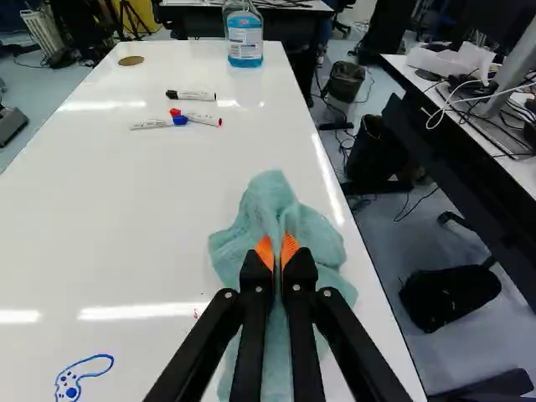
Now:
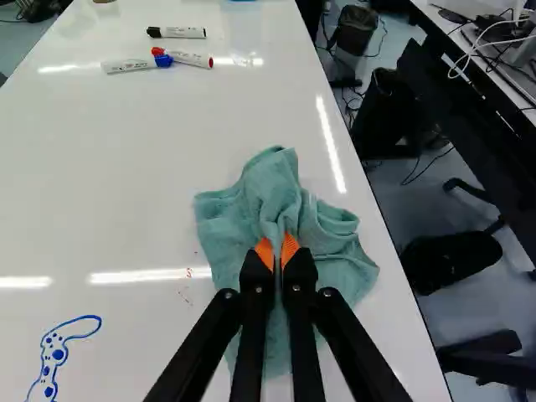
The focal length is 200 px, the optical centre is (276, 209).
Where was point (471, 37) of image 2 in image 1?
[445, 93]
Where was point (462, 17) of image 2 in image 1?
[437, 75]
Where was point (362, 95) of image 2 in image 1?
[354, 136]
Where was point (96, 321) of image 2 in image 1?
[109, 359]
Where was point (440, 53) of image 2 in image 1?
[419, 106]
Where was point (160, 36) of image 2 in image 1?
[177, 98]
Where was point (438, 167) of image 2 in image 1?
[430, 200]
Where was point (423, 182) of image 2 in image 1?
[417, 215]
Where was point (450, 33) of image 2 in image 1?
[425, 91]
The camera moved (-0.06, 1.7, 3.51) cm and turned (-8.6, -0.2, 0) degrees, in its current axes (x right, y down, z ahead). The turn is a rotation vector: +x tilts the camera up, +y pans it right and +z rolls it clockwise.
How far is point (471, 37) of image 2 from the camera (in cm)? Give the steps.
In image 1: (445, 93)
Lens distortion: too large to triangulate
Depth by eye ≈ 48.3 cm
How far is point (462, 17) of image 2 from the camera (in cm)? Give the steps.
In image 1: (437, 75)
Lens distortion: too large to triangulate
Depth by eye ≈ 55.7 cm
